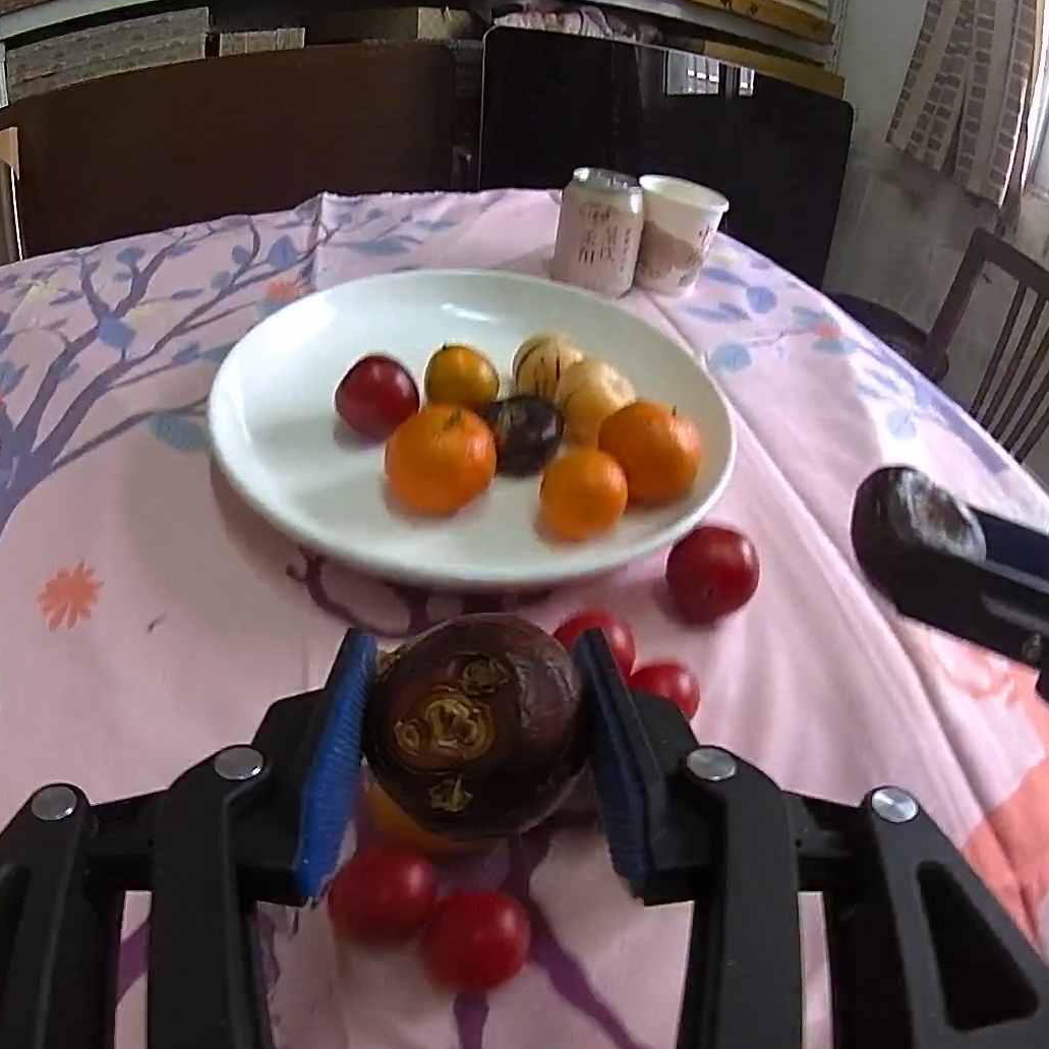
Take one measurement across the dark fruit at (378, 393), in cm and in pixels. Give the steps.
Physical span ≈ 3.6 cm
Edge pixels: (348, 424), (404, 368)
Span in the image = sqrt((404 - 348)^2 + (424 - 368)^2) = 79 px
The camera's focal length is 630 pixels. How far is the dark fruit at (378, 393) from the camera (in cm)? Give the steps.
Depth = focal length * physical span / span in the image = 630 * 3.6 / 79 = 28.7 cm
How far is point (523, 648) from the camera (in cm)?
10.6
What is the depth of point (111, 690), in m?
0.20
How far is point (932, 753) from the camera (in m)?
0.19
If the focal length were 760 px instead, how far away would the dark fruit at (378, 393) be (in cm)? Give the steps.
Depth = focal length * physical span / span in the image = 760 * 3.6 / 79 = 34.6 cm
